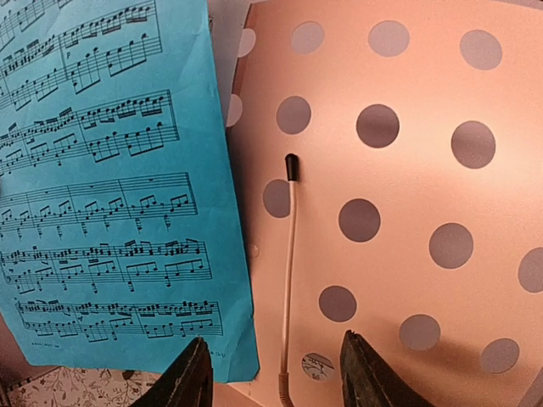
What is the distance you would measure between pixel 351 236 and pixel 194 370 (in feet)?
0.282

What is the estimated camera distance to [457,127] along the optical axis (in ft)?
0.319

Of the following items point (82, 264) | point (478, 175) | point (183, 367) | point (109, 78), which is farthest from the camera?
point (82, 264)

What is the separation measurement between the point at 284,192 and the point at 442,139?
79mm

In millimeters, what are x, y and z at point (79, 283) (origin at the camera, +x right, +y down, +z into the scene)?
(-120, 51, 147)

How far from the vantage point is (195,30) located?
12.0 cm

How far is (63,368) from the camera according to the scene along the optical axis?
53.8 cm

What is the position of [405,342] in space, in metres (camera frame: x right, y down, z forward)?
(0.061, 0.065, 0.113)

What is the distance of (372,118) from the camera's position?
0.386 ft

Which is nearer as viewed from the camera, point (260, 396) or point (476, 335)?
point (476, 335)

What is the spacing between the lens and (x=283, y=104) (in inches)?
5.57

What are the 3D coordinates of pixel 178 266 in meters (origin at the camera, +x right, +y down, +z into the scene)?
(-0.052, 0.036, 0.153)

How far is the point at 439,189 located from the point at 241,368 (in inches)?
6.00

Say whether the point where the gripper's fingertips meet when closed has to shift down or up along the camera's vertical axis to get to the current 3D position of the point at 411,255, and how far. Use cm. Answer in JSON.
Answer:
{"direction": "up", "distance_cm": 2.9}

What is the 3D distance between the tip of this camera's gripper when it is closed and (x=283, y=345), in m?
0.059

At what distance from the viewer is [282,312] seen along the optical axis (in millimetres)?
149

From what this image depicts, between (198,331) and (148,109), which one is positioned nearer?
(148,109)

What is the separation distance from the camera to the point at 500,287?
0.090 m

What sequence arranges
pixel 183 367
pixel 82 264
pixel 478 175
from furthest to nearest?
pixel 82 264
pixel 478 175
pixel 183 367

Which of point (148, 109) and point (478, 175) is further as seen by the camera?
point (148, 109)

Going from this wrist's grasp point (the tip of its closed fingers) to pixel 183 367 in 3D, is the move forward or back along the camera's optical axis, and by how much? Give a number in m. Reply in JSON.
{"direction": "back", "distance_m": 0.023}

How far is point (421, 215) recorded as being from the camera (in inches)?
4.28

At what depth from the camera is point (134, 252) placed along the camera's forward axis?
0.147 m

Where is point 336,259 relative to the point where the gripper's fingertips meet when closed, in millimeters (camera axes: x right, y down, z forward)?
(28, -26, 38)

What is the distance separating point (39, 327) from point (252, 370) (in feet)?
0.510

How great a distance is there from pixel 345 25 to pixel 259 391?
221 millimetres
